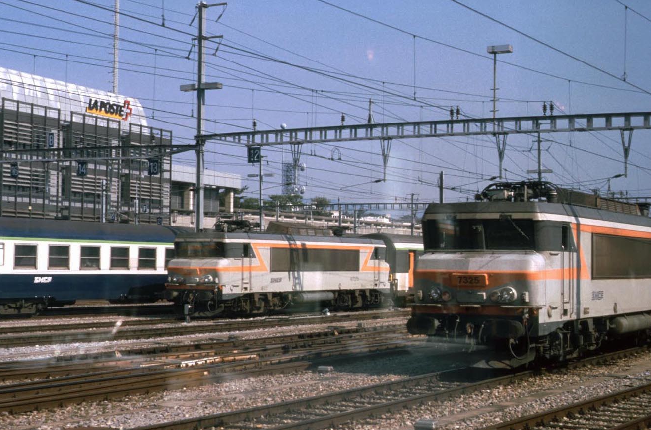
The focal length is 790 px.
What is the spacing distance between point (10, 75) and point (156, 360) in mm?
46337

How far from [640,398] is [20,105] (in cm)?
5164

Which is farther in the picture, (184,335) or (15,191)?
(15,191)

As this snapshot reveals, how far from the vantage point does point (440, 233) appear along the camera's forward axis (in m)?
15.2

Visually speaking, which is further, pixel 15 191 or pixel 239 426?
pixel 15 191

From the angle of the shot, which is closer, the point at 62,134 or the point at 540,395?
the point at 540,395

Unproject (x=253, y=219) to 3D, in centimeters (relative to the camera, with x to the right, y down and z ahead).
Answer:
(-648, 45, 7092)

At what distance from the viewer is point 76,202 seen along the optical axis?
58649mm

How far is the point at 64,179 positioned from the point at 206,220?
18.0 m

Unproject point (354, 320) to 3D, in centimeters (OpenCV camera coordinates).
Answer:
(110, 397, 2969)

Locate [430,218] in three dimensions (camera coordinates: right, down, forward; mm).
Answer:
(2043, 77, 15278)

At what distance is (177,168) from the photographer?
248 ft

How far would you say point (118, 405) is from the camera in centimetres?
1193

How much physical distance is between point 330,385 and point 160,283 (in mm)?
19816

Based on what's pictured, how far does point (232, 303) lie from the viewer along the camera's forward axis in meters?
28.3

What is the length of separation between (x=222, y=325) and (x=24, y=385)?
40.5 feet

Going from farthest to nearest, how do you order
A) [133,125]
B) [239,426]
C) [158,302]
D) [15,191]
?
[133,125] → [15,191] → [158,302] → [239,426]

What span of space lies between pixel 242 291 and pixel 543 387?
15.6 m

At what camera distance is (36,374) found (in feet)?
48.3

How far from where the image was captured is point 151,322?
2640 centimetres

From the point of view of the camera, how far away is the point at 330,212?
68820mm

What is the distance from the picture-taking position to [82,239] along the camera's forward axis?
29.4 metres

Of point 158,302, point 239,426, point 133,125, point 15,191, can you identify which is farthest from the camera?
point 133,125
